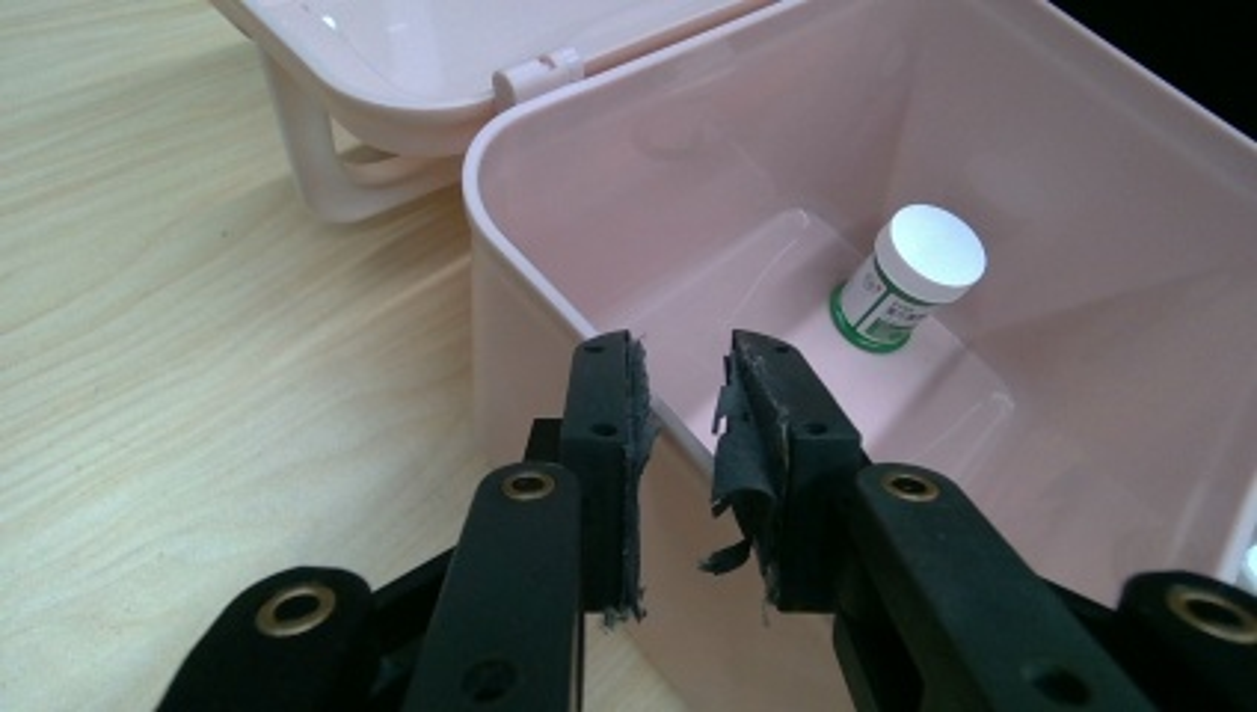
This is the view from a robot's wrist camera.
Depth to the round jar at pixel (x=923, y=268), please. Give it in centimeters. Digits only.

24.3

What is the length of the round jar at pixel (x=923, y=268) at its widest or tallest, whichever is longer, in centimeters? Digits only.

6.5

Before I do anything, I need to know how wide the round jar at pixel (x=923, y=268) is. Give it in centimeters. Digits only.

3.2

